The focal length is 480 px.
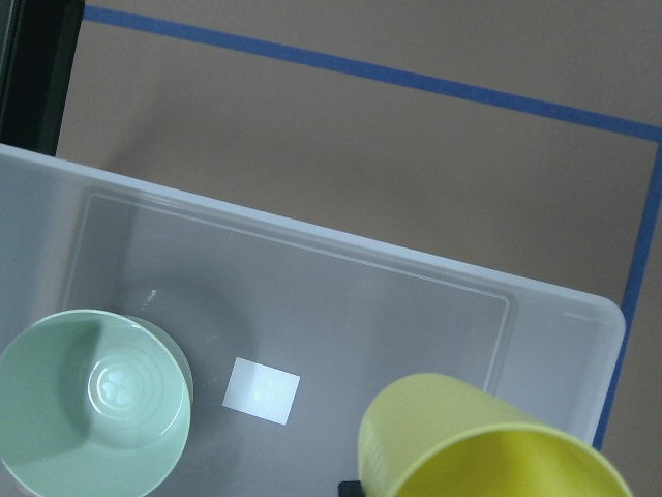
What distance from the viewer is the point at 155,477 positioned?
0.289 meters

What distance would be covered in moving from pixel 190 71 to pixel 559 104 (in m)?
0.243

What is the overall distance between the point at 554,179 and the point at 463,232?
6.9 cm

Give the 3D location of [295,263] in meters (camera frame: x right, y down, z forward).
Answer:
(-0.024, 0.008, 0.322)

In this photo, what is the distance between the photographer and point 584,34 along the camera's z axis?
313 millimetres

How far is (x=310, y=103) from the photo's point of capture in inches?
12.52

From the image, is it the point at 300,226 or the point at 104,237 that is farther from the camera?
the point at 104,237

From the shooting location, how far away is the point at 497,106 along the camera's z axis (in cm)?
31.6

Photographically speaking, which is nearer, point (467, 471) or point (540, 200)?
point (467, 471)

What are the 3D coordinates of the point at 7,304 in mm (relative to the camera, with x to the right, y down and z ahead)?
(-192, 32, 285)

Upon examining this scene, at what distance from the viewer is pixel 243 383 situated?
1.071ft

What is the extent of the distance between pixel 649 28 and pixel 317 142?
0.229m

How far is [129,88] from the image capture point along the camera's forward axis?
320 mm

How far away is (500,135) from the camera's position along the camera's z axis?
0.317m

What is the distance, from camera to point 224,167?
321 mm

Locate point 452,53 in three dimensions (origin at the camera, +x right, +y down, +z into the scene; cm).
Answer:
(7.9, -13.0, 31.5)

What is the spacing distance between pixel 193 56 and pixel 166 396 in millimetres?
228

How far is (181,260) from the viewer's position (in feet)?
1.061

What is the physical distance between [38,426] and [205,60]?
0.261 m

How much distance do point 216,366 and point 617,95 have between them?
12.61 inches
